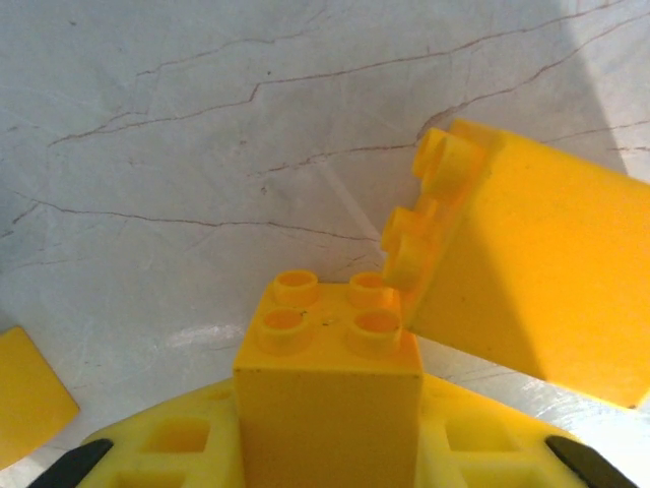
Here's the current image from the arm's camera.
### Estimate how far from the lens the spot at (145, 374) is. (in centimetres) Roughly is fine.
About 11 cm from the camera.

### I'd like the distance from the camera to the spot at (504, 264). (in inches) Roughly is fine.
Roughly 2 in.

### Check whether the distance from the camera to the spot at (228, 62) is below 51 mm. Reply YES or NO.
NO

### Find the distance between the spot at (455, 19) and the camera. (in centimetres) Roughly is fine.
Around 7 cm.

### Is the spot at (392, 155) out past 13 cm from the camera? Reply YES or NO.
NO

